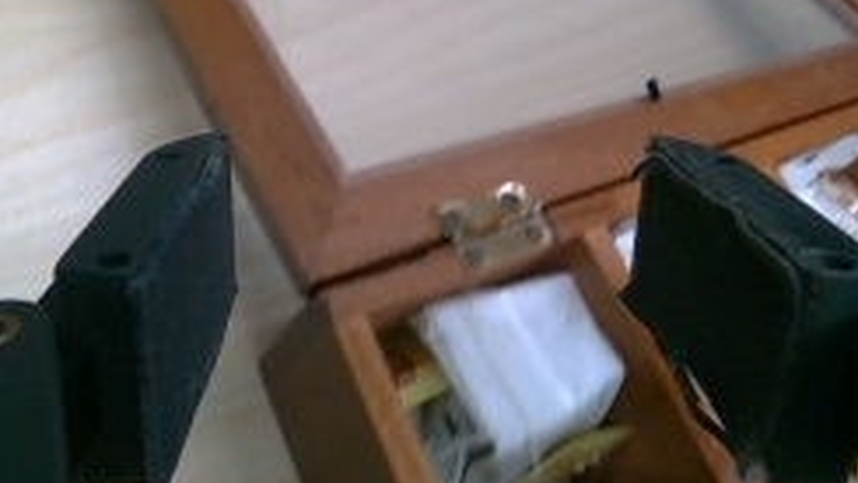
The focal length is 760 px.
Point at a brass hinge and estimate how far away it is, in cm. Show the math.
Location: (495, 225)
Edges: (485, 197), (506, 261)
Apparent size = √((506 − 485)² + (261 − 197)²) = 67 px
Physical size ≈ 1.4 cm
Depth = focal length × physical size / apparent size = 760 × 1.4 / 67 = 15.9 cm
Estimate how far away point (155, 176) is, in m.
0.085
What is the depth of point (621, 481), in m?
0.163
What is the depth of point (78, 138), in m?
0.189
